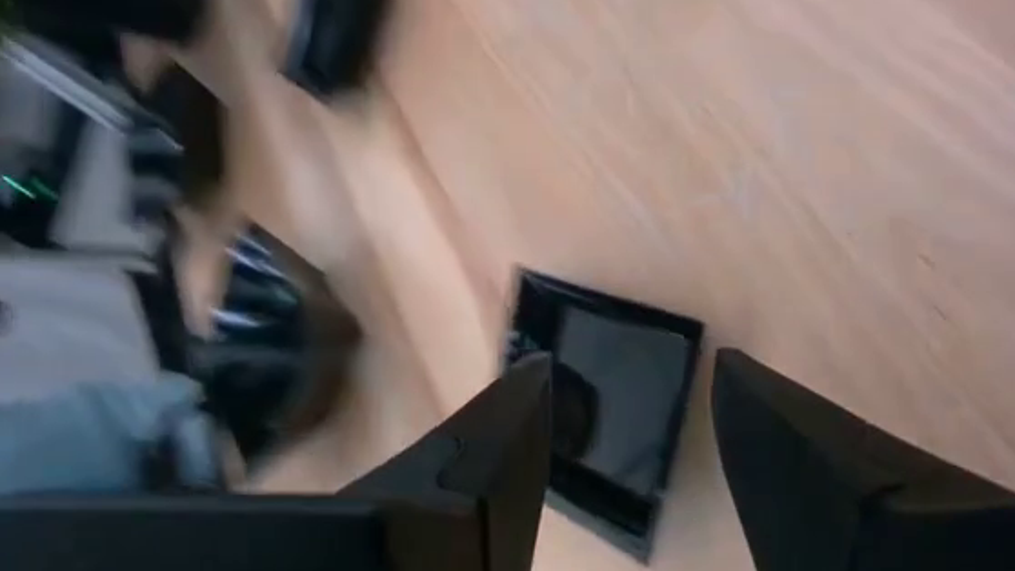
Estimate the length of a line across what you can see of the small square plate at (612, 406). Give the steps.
True size: about 6.1 cm
Opposite edges: (560, 508), (613, 296)
Size in the image = sqrt((613 - 560)^2 + (508 - 296)^2) = 219 px
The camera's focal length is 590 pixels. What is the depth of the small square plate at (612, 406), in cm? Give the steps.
Distance from the camera = focal length * true size / size in the image = 590 * 6.1 / 219 = 16.4 cm
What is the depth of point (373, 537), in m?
0.04
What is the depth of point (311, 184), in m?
0.28
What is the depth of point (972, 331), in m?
0.12
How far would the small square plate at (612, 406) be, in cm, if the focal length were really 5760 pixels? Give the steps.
Distance from the camera = focal length * true size / size in the image = 5760 * 6.1 / 219 = 160.4 cm
